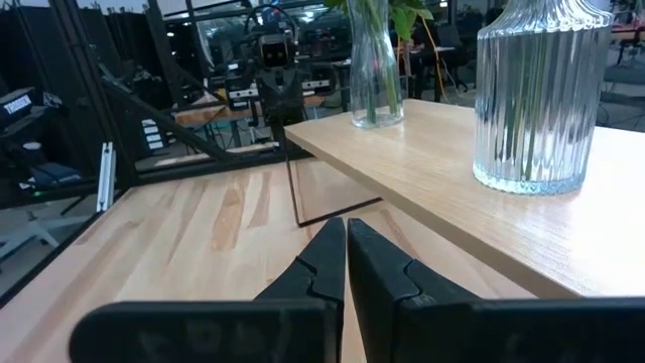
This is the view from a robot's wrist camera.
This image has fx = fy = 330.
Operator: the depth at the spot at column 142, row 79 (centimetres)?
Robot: 171.5 cm
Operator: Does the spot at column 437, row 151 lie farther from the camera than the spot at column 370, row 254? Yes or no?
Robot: yes
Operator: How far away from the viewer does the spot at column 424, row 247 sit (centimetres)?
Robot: 39.0 cm
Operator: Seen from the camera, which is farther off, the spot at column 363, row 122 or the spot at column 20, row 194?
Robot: the spot at column 20, row 194
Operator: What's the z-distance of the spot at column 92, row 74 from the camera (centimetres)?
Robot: 63.3 cm
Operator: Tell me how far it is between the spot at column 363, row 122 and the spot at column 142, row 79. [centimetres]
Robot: 174.0 cm
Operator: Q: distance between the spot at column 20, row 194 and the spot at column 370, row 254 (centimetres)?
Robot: 90.9 cm
